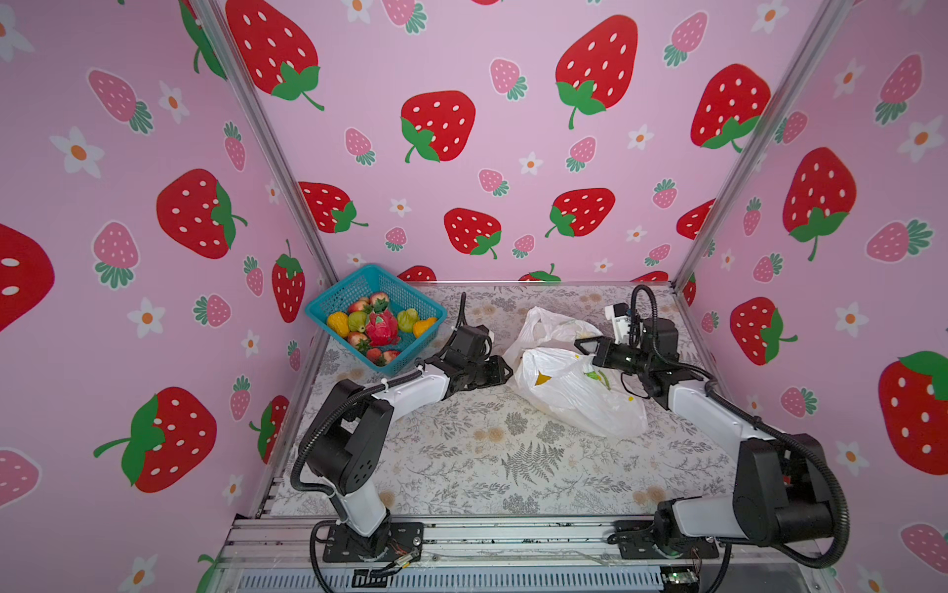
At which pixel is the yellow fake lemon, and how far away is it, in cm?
(338, 321), 106.7 cm
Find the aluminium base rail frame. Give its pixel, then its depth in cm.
(589, 554), 74.5 cm
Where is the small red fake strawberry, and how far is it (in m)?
(360, 340), 1.024 m
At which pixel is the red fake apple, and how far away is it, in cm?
(357, 307), 111.0 cm
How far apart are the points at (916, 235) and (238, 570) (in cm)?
135.0
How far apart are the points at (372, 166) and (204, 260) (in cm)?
45.7
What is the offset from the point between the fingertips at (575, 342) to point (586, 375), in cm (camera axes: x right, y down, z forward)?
0.8, 6.9, -6.3
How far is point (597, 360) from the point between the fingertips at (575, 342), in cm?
9.7
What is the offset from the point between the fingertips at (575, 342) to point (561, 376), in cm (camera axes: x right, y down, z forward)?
-5.3, 6.7, -9.0
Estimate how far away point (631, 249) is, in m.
1.177
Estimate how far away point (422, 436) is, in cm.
90.4
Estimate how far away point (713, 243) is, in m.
1.109
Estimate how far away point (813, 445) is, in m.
0.449
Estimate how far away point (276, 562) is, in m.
0.731
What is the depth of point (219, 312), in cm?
74.0
